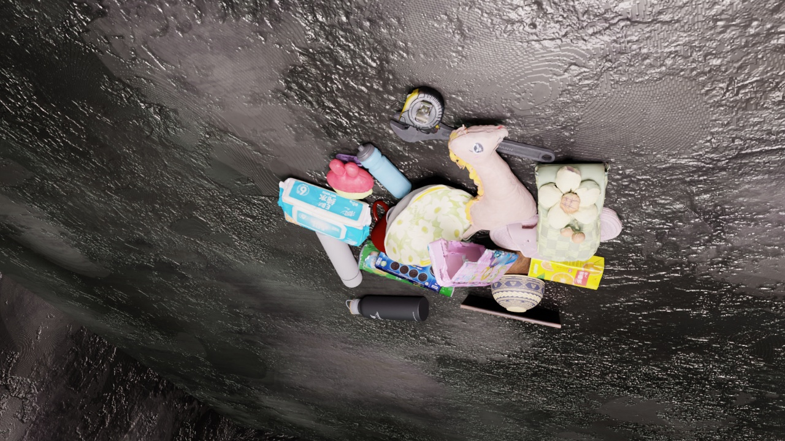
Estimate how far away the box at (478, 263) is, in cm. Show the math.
Edge pixels: (429, 257), (518, 257)
Physical size across the view ≈ 16.5 cm
Size in the image = 518 - 429 = 89 px
Focal length ≈ 560 px
Distance from the camera = focal length · physical size / size in the image = 560 · 16.5 / 89 = 103.8 cm
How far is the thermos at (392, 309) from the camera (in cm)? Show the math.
Edge pixels: (347, 306), (429, 308)
Physical size across the view ≈ 21.3 cm
Size in the image = √((429 - 347)² + (308 - 306)²) = 82 px
Distance from the camera = focal length · physical size / size in the image = 560 · 21.3 / 82 = 145.5 cm
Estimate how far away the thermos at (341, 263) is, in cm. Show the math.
Edge pixels: (325, 235), (353, 287)
Physical size across the view ≈ 14.0 cm
Size in the image = √((353 - 325)² + (287 - 235)²) = 59 px
Distance from the camera = focal length · physical size / size in the image = 560 · 14.0 / 59 = 132.9 cm
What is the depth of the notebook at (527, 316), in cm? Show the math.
Edge pixels: (463, 300), (560, 319)
Physical size across the view ≈ 21.9 cm
Size in the image = √((560 - 463)² + (319 - 300)²) = 99 px
Distance from the camera = focal length · physical size / size in the image = 560 · 21.9 / 99 = 123.9 cm
